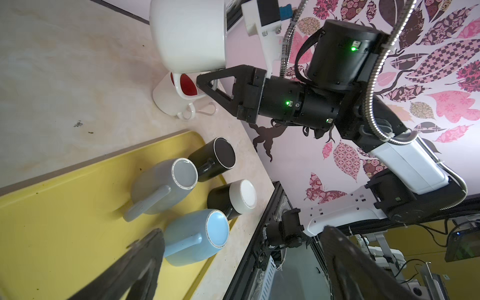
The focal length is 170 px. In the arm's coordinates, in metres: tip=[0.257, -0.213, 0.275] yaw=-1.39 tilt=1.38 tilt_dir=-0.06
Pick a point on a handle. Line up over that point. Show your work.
Handle: at (142, 205)
Going straight down, the gripper lands at: (86, 288)
Error right in the image ≈ 0.006 m
Error up in the image ≈ 0.086 m
Image right, in the arm's axes = (cos(yaw), sin(yaw)) = (cos(-1.39), sin(-1.39)) = (0.180, -0.984)
Image up, in the arm's axes = (-sin(yaw), cos(yaw)) = (0.984, 0.180)
Move = error right × image right + error up × image up = 0.006 × (0.180, -0.984) + 0.086 × (0.984, 0.180) = (0.086, 0.010) m
New position = tip + move = (0.257, -0.213) + (0.086, 0.010) = (0.343, -0.203) m
Distance to move = √(0.086² + 0.010²) = 0.087 m
Lined up before the move (within 0.02 m)? 0.087 ≥ 0.02, so no
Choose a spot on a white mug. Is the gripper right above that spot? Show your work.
White mug: at (187, 23)
Going straight down, the gripper lands at: (86, 288)
Error right in the image ≈ -0.087 m (measured in the arm's xy plane; from this camera angle, the point appears right of the landing spot)
Error up in the image ≈ 0.199 m
Image right, in the arm's axes = (cos(yaw), sin(yaw)) = (cos(-1.39), sin(-1.39)) = (0.180, -0.984)
Image up, in the arm's axes = (-sin(yaw), cos(yaw)) = (0.984, 0.180)
Move = error right × image right + error up × image up = -0.087 × (0.180, -0.984) + 0.199 × (0.984, 0.180) = (0.180, 0.121) m
New position = tip + move = (0.257, -0.213) + (0.180, 0.121) = (0.437, -0.092) m
Distance to move = √(0.180² + 0.121²) = 0.217 m
Lined up (within 0.02 m)? 0.217 ≥ 0.02, so no
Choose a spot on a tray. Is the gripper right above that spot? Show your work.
Tray: at (65, 234)
Going straight down, the gripper lands at: (86, 288)
Error right in the image ≈ -0.051 m
Error up in the image ≈ 0.046 m
Image right, in the arm's axes = (cos(yaw), sin(yaw)) = (cos(-1.39), sin(-1.39)) = (0.180, -0.984)
Image up, in the arm's axes = (-sin(yaw), cos(yaw)) = (0.984, 0.180)
Move = error right × image right + error up × image up = -0.051 × (0.180, -0.984) + 0.046 × (0.984, 0.180) = (0.036, 0.058) m
New position = tip + move = (0.257, -0.213) + (0.036, 0.058) = (0.293, -0.155) m
Distance to move = √(0.036² + 0.058²) = 0.068 m
Lined up (within 0.02 m)? 0.068 ≥ 0.02, so no
